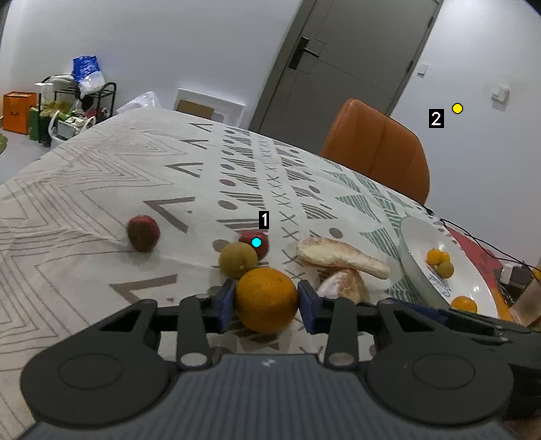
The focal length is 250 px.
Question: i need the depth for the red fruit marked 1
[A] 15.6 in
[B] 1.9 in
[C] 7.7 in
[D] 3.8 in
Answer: [C]

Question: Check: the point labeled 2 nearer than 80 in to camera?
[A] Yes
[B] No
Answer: [A]

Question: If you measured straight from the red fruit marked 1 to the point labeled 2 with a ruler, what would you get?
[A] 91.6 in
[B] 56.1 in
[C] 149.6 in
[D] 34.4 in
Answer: [B]

